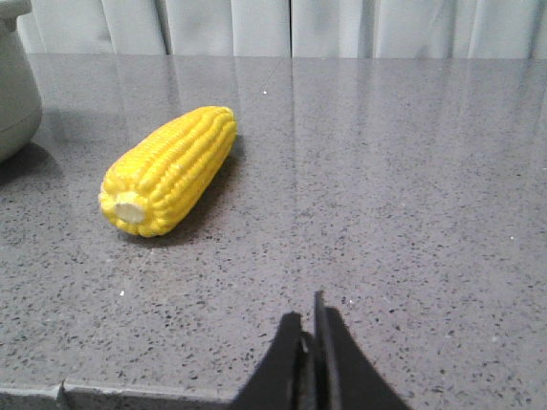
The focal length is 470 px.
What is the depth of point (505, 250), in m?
0.27
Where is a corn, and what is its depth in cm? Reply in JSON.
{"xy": [151, 186], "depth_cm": 25.9}
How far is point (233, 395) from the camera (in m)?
0.18
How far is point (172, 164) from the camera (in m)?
0.28
